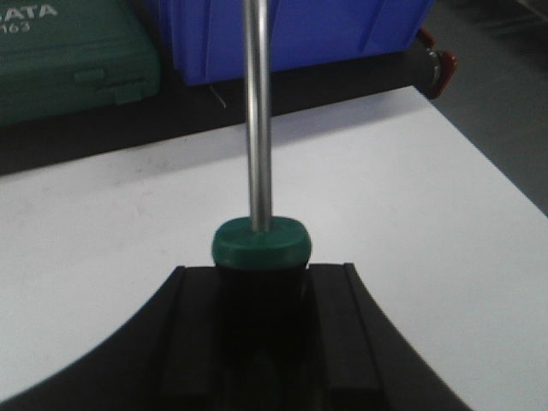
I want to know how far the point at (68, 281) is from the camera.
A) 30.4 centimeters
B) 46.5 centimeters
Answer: B
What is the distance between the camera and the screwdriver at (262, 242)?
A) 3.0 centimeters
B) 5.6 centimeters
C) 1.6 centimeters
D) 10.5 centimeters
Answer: D
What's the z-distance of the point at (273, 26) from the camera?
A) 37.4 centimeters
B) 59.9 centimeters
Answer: B
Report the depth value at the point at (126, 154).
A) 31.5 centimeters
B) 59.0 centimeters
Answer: B
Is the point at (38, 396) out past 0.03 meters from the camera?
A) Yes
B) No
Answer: A
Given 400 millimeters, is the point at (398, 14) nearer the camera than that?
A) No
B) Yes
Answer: A
